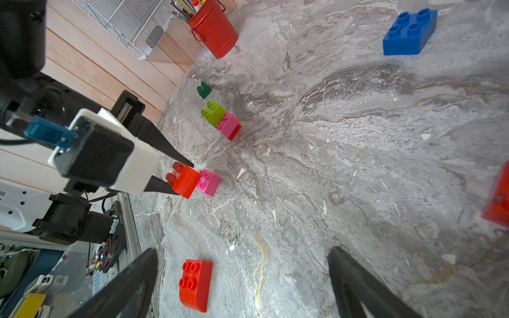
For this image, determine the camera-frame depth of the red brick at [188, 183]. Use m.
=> around 0.212 meters
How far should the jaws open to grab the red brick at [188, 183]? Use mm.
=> around 38 millimeters
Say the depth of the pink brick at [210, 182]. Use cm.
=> around 27.9 centimeters
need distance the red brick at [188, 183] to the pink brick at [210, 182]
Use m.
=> around 0.069 meters
